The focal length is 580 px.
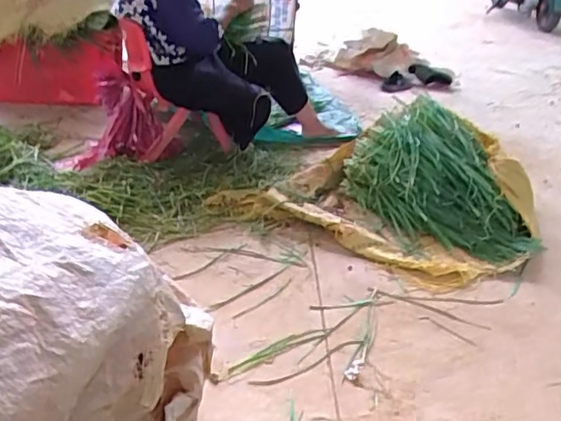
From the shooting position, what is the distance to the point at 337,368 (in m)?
1.19

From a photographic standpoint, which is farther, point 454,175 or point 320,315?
point 454,175

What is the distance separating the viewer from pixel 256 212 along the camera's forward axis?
5.726 feet

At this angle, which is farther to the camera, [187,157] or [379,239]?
[187,157]

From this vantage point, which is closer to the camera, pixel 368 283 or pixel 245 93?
pixel 368 283

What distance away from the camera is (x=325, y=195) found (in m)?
1.89

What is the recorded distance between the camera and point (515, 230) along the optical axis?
1645mm

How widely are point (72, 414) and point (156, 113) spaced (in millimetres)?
1672

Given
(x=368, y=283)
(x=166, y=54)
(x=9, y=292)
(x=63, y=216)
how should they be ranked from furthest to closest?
(x=166, y=54) → (x=368, y=283) → (x=63, y=216) → (x=9, y=292)

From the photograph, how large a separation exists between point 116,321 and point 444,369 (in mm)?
784

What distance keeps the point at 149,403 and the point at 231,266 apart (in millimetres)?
766

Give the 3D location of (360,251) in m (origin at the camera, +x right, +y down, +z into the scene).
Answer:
(0.217, 0.111, 1.596)

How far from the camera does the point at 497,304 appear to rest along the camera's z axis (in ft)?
4.75

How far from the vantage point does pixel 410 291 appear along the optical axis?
146.9 cm

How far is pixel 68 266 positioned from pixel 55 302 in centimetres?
6.2

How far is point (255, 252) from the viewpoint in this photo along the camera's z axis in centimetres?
156.0

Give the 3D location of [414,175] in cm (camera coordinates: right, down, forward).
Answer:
(42.9, -11.1, 188.0)

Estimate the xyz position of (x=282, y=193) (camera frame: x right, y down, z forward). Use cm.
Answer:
(0.5, -5.3, 183.5)

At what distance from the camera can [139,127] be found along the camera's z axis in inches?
86.67

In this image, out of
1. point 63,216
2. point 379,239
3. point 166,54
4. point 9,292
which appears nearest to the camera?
point 9,292

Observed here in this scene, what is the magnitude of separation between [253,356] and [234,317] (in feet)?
0.40

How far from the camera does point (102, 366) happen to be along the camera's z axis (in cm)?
66.9

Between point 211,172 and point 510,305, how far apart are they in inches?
43.42
